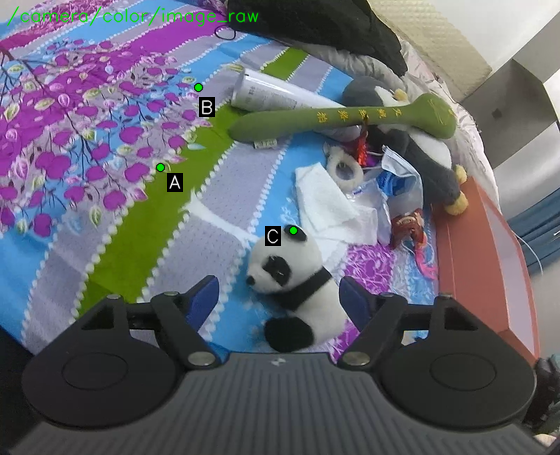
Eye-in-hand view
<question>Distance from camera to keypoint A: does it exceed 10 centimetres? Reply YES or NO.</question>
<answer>YES</answer>
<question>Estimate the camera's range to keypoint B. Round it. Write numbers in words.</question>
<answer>thirty-two centimetres</answer>
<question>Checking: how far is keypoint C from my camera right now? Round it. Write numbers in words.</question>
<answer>twenty centimetres</answer>
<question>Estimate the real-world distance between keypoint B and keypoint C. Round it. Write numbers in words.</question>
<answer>twenty-six centimetres</answer>
